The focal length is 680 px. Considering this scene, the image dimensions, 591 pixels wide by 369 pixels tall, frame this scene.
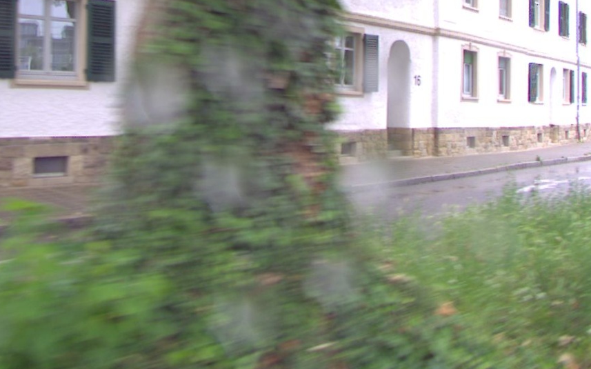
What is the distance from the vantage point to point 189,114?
2.81 meters

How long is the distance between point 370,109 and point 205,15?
16.4 meters

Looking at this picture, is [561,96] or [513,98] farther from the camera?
[561,96]

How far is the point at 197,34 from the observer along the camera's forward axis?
2.84 metres

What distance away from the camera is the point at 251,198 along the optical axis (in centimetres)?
1163

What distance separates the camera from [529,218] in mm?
9014

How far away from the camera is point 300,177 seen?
14.1 meters

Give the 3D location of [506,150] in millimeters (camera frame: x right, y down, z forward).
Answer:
(7392, -1221, 25221)

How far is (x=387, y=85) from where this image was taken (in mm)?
19556

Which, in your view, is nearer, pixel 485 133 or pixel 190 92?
pixel 190 92

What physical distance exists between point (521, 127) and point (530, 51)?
3313mm

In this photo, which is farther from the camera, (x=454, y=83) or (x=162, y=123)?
(x=454, y=83)

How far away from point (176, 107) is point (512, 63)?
1002 inches

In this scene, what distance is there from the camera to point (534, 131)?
28714 mm

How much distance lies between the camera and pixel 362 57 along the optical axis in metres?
18.6

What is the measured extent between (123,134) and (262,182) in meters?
10.2

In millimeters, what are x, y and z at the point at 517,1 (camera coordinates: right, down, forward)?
(8373, -6716, 26352)

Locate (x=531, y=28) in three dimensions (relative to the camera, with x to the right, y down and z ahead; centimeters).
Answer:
(940, -607, 2813)

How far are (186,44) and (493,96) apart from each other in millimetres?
23522

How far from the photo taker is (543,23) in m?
29.8

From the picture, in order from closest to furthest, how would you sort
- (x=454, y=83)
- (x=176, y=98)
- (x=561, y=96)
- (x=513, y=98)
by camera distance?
(x=176, y=98) → (x=454, y=83) → (x=513, y=98) → (x=561, y=96)

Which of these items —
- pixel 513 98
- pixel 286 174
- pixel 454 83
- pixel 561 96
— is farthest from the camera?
pixel 561 96

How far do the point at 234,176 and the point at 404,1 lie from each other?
29.3 feet
